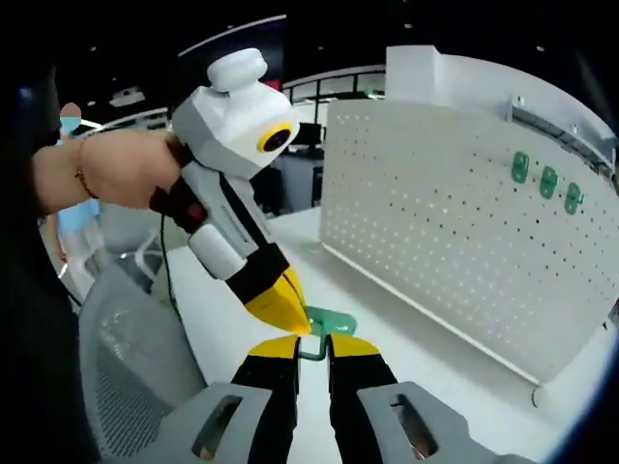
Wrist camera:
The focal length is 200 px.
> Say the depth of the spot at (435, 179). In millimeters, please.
Roughly 274 mm
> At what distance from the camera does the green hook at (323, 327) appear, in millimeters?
Roughly 130 mm
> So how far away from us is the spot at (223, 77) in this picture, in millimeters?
Roughly 83 mm
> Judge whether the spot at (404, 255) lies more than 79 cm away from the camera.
No
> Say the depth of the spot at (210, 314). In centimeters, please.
Roughly 32.7 cm
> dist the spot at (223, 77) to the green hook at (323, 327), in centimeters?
Roughly 17.2 cm
